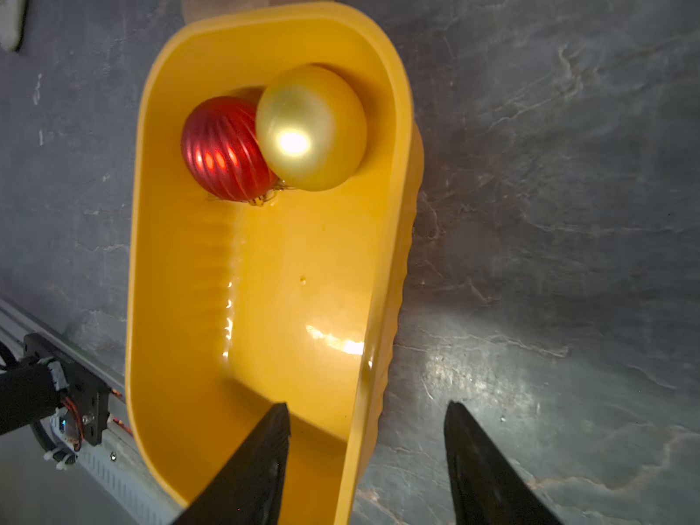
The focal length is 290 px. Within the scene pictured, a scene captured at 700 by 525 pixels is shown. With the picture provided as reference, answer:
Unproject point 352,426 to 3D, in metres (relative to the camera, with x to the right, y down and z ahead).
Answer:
(0.002, 0.064, 0.125)

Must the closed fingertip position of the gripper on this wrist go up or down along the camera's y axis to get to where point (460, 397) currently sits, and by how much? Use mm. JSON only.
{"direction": "down", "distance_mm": 21}

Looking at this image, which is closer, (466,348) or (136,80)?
(466,348)

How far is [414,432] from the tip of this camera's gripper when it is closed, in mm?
98

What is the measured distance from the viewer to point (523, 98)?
13.7 cm

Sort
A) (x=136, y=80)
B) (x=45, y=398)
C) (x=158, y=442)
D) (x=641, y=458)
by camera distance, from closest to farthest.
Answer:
(x=641, y=458) < (x=158, y=442) < (x=136, y=80) < (x=45, y=398)

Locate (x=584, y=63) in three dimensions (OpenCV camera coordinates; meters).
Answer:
(0.106, -0.084, 0.125)

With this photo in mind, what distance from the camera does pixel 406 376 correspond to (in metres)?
0.176

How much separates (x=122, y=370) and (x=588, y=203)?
0.426 m

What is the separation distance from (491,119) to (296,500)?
22.4 centimetres

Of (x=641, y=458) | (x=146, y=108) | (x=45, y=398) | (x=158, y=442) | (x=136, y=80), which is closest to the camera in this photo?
(x=641, y=458)

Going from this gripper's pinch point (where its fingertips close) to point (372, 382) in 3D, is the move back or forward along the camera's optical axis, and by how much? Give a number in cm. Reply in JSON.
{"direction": "forward", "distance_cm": 2.5}

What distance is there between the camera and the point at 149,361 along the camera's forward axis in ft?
0.651

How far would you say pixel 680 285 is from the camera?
0.116m

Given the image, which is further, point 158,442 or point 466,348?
point 158,442

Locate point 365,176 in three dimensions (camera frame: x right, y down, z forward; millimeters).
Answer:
(10, -48, 176)

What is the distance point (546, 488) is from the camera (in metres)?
0.146

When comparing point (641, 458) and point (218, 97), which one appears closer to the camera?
point (641, 458)

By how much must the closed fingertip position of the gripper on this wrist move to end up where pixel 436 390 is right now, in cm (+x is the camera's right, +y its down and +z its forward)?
(4.4, 2.0, 7.2)

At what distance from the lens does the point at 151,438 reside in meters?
0.191

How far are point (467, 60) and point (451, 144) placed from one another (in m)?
0.040

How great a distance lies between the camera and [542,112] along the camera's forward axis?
13.4 centimetres

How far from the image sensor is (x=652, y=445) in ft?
0.410

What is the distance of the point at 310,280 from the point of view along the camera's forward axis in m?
0.201

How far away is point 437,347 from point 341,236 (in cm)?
8.4

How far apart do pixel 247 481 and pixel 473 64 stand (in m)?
0.183

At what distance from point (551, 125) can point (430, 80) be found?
65mm
